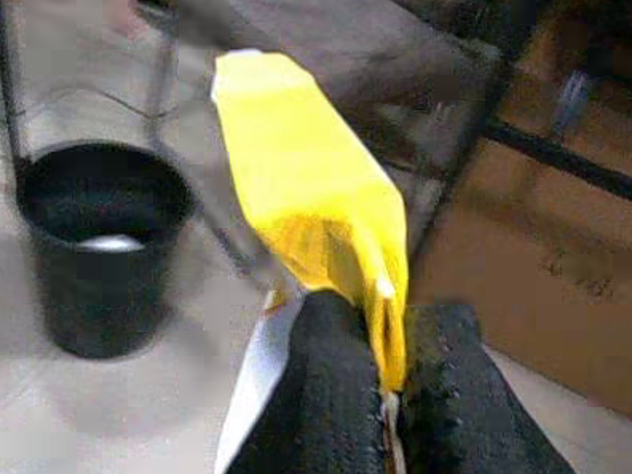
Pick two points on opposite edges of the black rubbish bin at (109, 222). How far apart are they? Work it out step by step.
Actual span ≈ 31.2 cm
Opposite edges: (92, 142), (138, 347)
Span in the image = sqrt((138 - 92)^2 + (347 - 142)^2) = 210 px
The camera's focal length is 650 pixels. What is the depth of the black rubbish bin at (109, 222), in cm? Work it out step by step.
Depth = focal length * actual span / span in the image = 650 * 31.2 / 210 = 96.6 cm
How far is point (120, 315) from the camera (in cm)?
90.9
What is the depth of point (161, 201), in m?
1.00
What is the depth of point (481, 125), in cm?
79.8
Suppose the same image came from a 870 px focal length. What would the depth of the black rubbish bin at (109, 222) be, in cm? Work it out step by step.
Depth = focal length * actual span / span in the image = 870 * 31.2 / 210 = 129.3 cm
